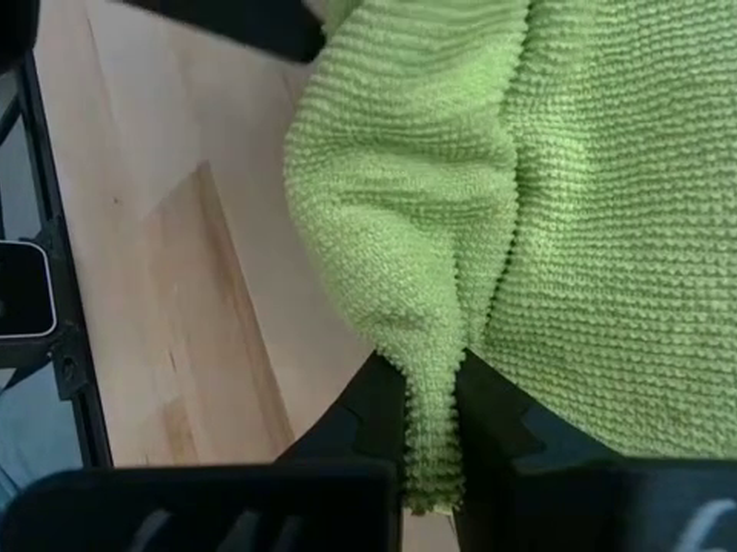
| the surface at column 564, row 503–the surface at column 83, row 114 distance | 0.24 meters |
| nearer item, the surface at column 83, row 114 vs the surface at column 564, row 503 | The surface at column 564, row 503 |
| camera depth of the surface at column 438, row 362 | 0.09 meters |
| camera-nearest of the surface at column 570, row 121 and the surface at column 155, row 440 | The surface at column 570, row 121 |
| sensor-to-surface at column 618, row 129 distance | 0.10 meters |
| the surface at column 209, row 316 depth value | 0.16 meters |
| the surface at column 155, row 440 ↔ the surface at column 209, row 316 distance | 0.05 meters |
